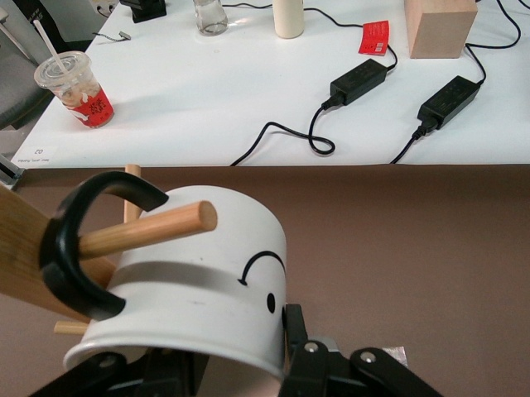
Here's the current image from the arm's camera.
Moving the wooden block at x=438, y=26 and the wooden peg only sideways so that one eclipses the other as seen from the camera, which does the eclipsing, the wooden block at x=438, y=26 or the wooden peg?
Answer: the wooden peg
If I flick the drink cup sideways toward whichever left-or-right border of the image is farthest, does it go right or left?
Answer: right
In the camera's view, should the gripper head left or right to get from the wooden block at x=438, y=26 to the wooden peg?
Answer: left
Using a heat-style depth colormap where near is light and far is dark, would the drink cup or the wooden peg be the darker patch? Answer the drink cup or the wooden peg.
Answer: the drink cup
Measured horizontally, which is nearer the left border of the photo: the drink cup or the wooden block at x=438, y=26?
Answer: the drink cup
